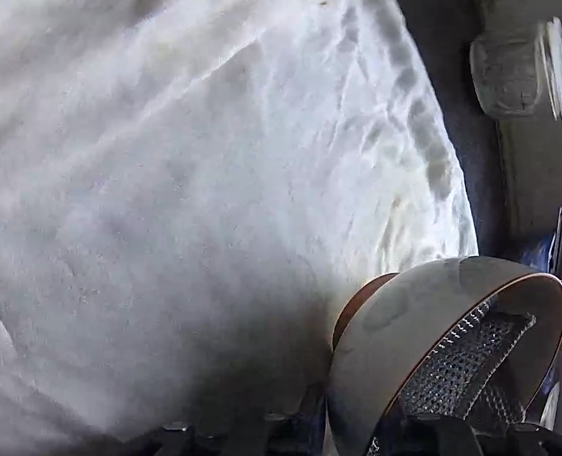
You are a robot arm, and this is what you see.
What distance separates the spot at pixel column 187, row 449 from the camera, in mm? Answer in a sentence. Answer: From the viewpoint of this photo, the spot at pixel column 187, row 449 is 84 mm away.
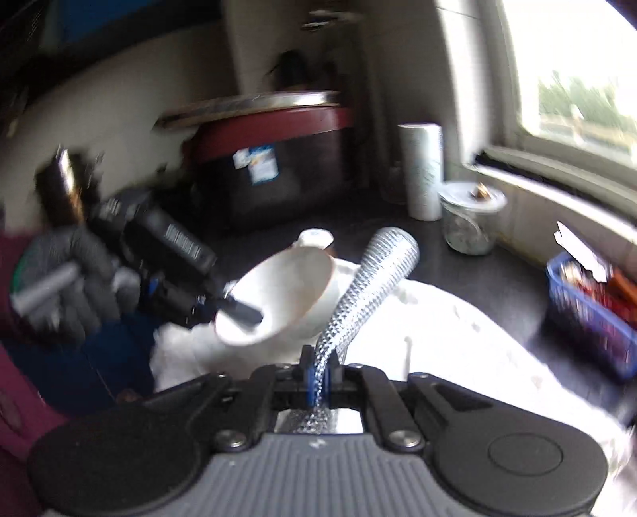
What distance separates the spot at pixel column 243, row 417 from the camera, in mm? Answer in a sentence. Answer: From the viewpoint of this photo, the spot at pixel column 243, row 417 is 64 mm away.
